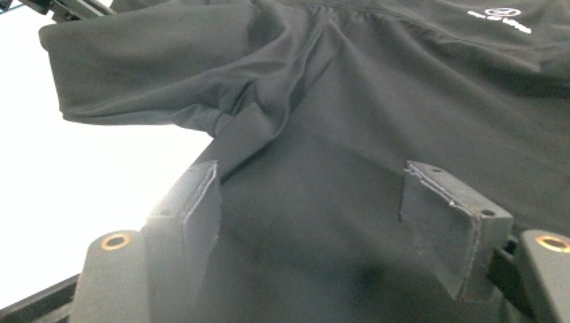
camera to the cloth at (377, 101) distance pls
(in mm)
194 millimeters from the camera.
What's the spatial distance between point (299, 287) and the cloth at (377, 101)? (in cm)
About 12.8 centimeters, straight-line.
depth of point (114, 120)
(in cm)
Depth: 19.1 centimeters.
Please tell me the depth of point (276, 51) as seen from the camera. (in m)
0.224 meters from the camera.
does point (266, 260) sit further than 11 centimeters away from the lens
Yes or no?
Yes.
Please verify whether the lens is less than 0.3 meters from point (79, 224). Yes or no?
Yes.
